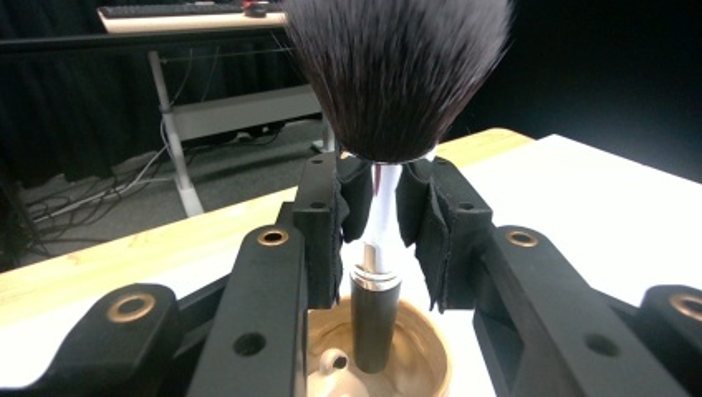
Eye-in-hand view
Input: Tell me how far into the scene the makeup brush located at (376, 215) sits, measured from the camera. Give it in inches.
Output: 3.8 inches
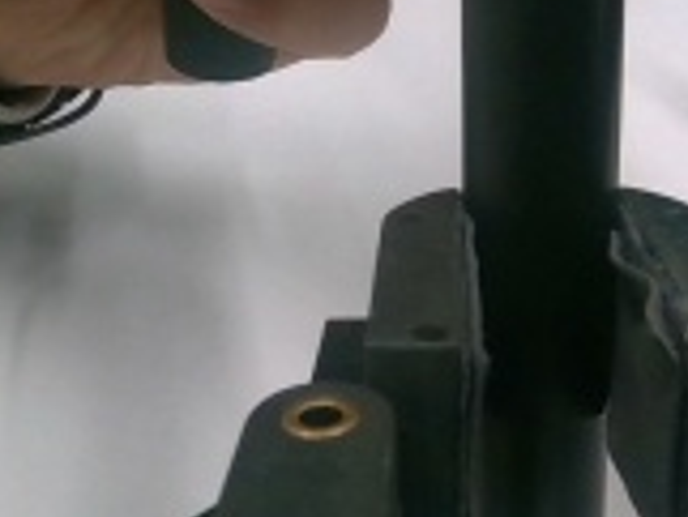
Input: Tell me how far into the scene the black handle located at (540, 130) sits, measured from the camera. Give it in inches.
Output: 3.1 inches
